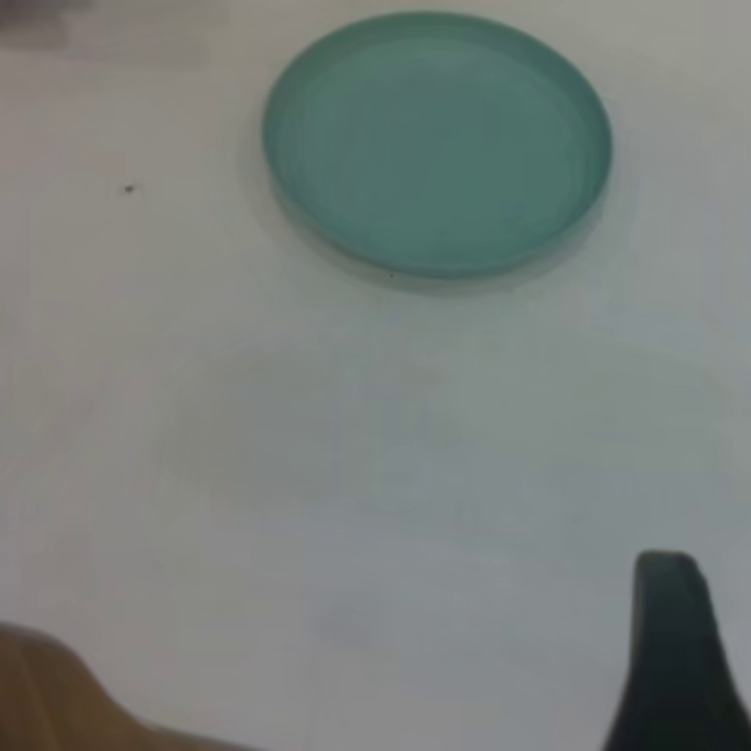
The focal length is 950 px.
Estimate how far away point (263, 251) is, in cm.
52.8
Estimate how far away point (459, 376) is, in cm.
49.7
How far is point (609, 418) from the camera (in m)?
0.492
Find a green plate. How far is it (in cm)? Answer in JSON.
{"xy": [438, 143], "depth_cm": 57.5}
